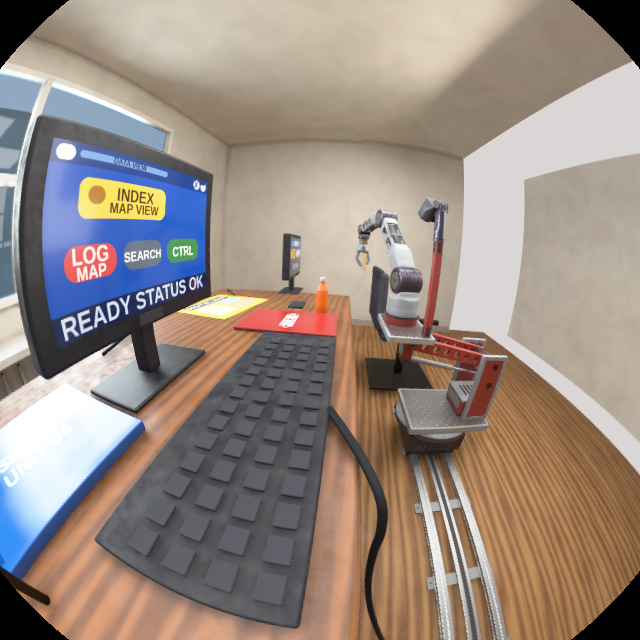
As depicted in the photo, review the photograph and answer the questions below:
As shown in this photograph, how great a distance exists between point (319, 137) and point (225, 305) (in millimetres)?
2907

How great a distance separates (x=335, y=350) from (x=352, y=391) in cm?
23.0

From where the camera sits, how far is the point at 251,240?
3.422 metres

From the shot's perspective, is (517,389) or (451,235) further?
(451,235)

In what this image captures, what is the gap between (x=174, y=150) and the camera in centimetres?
190.4

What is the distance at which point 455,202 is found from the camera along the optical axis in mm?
2945

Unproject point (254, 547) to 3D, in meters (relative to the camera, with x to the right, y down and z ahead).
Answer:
(-0.084, 0.293, 0.211)

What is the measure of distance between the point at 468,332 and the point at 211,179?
13.197ft

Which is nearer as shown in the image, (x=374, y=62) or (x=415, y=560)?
(x=415, y=560)

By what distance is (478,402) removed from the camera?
1098 millimetres

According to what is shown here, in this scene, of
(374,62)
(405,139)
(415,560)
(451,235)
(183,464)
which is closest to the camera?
(183,464)

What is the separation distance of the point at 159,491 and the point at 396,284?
43.09 inches

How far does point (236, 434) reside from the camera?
42.0cm

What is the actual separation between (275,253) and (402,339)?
9.454 ft

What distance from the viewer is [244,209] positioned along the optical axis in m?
3.291

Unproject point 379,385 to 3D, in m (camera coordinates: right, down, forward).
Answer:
(0.483, 0.531, 1.901)

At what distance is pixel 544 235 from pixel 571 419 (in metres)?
2.649

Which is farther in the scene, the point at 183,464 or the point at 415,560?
the point at 415,560

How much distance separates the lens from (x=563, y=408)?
1.410 metres

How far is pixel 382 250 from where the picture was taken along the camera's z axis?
3289 mm

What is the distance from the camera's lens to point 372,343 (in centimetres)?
294.7

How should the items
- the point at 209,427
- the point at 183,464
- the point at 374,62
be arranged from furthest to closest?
the point at 374,62 → the point at 209,427 → the point at 183,464

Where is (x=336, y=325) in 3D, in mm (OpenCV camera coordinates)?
(76, 25, 1126)
